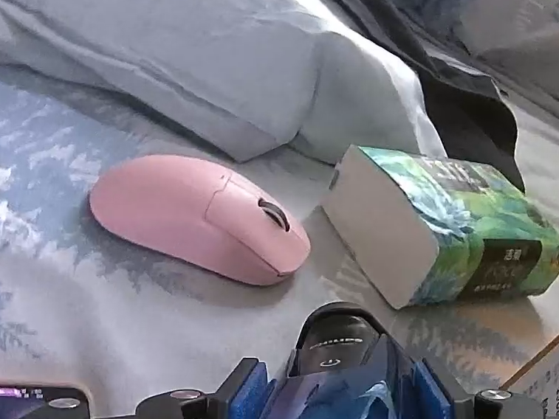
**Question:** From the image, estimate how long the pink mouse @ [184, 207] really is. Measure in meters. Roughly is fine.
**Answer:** 0.10 m

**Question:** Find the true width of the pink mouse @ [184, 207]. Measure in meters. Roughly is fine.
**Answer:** 0.04 m

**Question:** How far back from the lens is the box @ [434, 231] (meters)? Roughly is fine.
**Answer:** 0.24 m

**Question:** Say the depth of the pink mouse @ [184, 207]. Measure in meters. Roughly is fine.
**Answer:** 0.22 m

